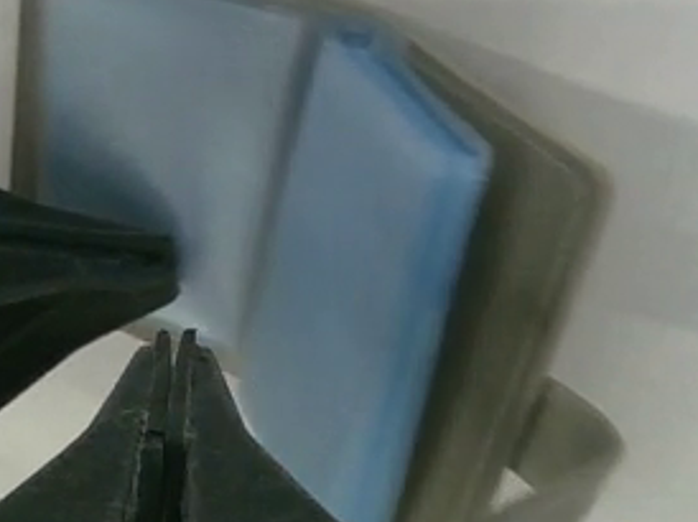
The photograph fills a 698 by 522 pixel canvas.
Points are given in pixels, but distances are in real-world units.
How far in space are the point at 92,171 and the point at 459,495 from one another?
0.118 meters

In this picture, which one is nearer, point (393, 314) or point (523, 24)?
point (393, 314)

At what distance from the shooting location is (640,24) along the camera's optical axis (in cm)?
19.8

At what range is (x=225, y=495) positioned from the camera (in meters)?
0.088

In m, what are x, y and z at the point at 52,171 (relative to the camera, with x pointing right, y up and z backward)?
(-0.075, 0.023, -0.246)

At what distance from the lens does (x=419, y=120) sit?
171mm

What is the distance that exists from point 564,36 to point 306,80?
2.05 inches

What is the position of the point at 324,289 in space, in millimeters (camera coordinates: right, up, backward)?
(-5, -6, -203)

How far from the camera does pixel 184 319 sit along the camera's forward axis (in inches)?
10.02

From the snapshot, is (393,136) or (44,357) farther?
(44,357)

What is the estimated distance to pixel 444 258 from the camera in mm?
168

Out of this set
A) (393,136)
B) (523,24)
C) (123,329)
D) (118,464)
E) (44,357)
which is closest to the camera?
(118,464)

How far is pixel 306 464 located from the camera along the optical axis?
21.4 centimetres

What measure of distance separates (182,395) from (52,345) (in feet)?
0.399

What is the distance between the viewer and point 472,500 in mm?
189

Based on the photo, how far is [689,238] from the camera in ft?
0.694

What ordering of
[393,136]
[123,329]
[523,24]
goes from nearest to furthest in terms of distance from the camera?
[393,136] → [523,24] → [123,329]

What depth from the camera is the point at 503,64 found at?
0.209 m

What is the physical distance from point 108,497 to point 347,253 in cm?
11.0

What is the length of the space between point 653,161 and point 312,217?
0.069 metres

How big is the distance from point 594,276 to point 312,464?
0.236 feet

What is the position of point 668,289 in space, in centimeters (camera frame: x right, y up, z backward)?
(6.5, -0.6, -21.7)
